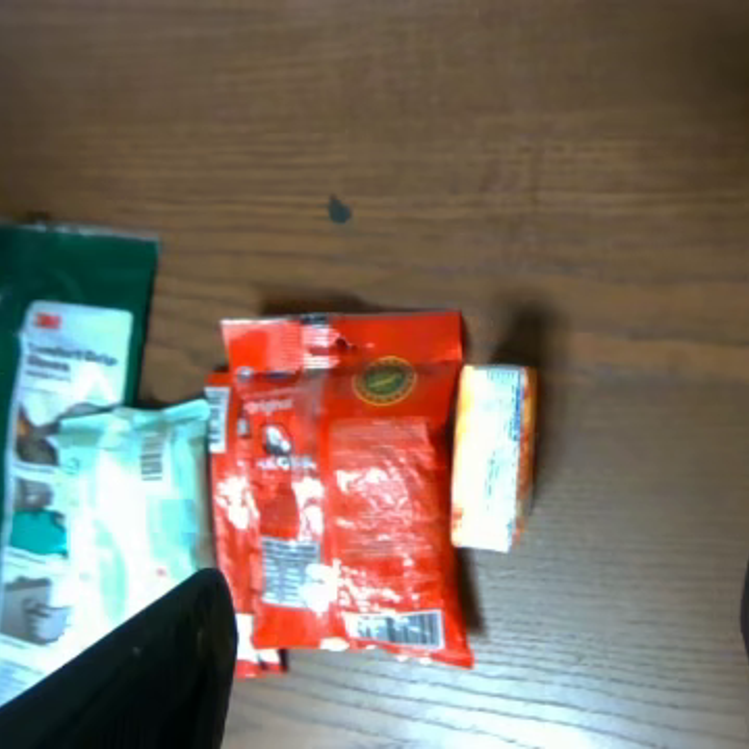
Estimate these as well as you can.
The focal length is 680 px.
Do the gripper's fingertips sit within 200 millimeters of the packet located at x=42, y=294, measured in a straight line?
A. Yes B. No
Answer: B.
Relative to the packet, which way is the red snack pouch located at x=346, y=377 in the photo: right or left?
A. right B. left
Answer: A.
